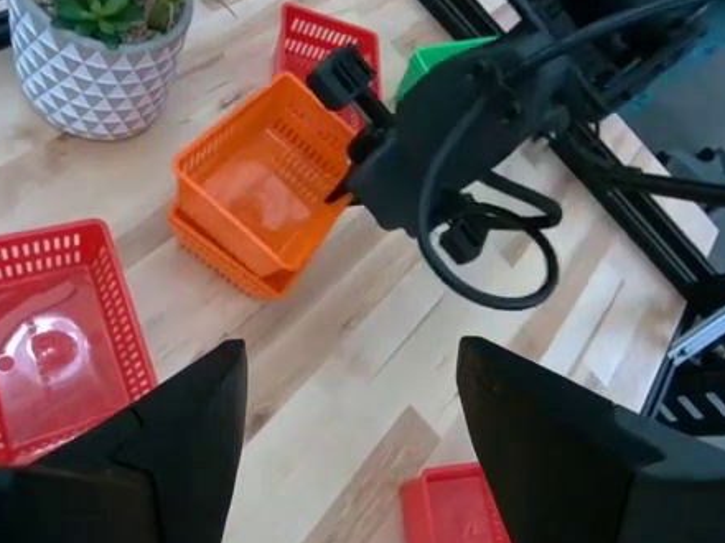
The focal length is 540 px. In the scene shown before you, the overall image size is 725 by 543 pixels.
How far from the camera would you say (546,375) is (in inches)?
3.49

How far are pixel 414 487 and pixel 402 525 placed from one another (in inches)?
1.62

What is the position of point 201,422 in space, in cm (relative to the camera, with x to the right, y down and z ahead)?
(-2.3, 2.1, 7.3)

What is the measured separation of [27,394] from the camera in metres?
0.364

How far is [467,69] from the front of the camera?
28.7 cm

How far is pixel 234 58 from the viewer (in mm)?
567

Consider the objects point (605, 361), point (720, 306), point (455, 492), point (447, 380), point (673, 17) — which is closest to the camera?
point (673, 17)

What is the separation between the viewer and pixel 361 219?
0.576m

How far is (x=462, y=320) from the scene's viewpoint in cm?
59.8

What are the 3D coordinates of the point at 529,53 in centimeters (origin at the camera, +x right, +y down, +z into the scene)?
(8.3, -11.0, 27.8)

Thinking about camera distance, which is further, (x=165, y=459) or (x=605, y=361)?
(x=605, y=361)

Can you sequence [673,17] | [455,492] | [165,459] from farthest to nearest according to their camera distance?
[455,492]
[673,17]
[165,459]

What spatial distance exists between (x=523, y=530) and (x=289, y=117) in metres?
0.480

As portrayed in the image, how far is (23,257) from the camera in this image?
36.8 centimetres

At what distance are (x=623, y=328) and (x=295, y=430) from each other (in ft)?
1.578

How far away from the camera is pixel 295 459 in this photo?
451 millimetres

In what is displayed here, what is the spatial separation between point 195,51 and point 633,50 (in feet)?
1.368

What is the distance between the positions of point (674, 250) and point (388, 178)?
2.103 ft

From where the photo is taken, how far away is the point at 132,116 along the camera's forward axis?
1.434 ft

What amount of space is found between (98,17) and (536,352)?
547 millimetres

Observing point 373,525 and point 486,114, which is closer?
point 486,114

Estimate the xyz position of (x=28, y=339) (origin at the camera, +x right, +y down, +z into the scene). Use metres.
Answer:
(-0.252, 0.052, 0.376)

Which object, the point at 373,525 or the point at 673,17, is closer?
the point at 673,17
